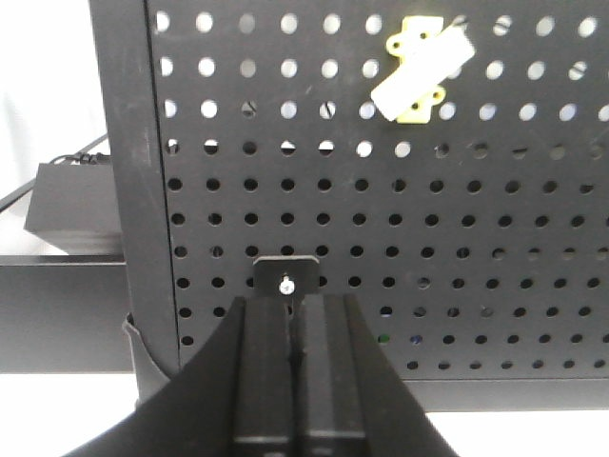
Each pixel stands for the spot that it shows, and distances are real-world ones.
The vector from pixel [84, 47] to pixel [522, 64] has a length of 83.4 cm.
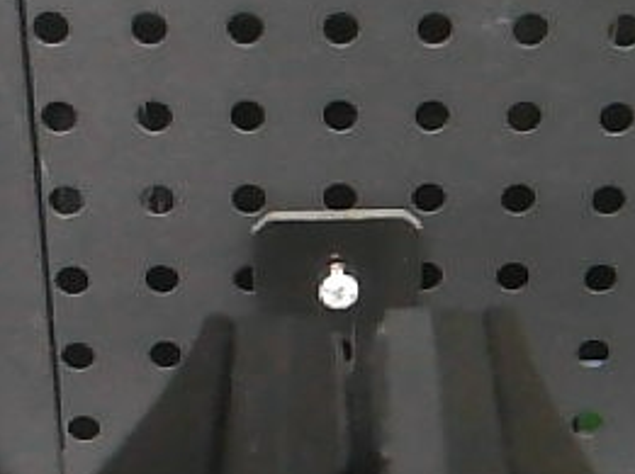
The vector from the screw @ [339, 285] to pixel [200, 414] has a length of 11.8 cm.
